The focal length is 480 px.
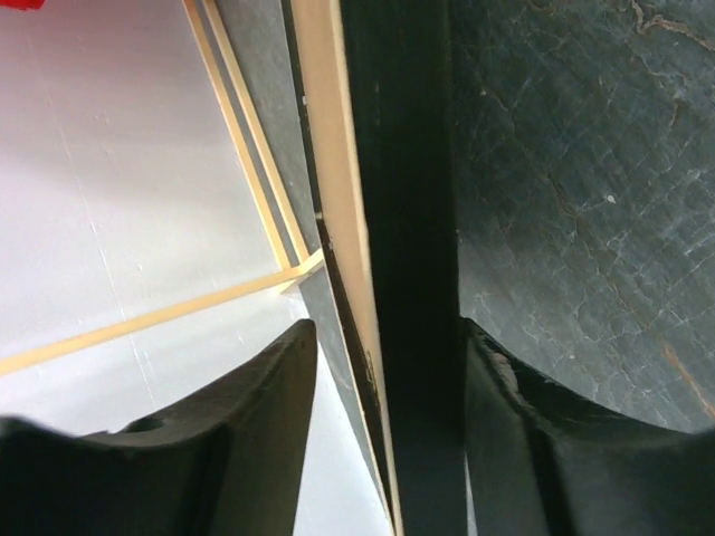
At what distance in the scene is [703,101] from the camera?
190 millimetres

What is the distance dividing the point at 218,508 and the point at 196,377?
0.671 meters

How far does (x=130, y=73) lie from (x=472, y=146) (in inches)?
25.48

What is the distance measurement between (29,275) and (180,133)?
28.8cm

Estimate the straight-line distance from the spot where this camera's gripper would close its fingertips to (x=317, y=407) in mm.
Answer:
612

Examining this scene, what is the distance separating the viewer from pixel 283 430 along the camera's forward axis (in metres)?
0.100

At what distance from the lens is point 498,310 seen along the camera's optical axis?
1.127 feet

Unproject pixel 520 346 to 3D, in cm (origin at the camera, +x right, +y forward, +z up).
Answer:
(11.6, 33.5, -5.6)

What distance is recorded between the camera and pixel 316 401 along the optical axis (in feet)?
2.393

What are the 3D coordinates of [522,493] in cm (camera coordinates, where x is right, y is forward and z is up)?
(2.6, 7.3, -3.5)

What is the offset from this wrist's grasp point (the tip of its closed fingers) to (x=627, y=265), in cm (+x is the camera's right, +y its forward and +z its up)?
(13.3, 9.4, 2.1)

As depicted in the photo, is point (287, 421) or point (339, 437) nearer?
point (287, 421)

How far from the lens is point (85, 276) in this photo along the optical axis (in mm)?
673

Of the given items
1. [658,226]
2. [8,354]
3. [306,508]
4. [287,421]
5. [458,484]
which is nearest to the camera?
[287,421]

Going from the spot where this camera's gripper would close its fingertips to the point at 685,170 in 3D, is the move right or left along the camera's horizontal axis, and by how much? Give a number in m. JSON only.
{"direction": "right", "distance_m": 0.137}

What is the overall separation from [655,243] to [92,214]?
69.6 centimetres

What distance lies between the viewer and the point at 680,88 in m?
0.196

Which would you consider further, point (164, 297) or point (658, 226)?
point (164, 297)

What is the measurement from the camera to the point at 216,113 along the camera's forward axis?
0.794m

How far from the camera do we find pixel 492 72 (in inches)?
11.24

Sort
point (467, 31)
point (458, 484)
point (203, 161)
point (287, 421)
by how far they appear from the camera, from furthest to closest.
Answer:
point (203, 161), point (467, 31), point (458, 484), point (287, 421)

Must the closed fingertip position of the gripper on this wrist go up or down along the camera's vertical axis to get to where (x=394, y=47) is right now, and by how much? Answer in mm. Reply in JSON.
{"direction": "up", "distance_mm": 61}

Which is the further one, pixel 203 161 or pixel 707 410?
pixel 203 161

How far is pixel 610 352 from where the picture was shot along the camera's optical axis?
0.876 ft

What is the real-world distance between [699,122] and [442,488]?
0.603 ft

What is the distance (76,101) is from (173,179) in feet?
0.556

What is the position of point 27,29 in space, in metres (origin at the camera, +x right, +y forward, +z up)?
(-0.470, 0.720, 0.341)
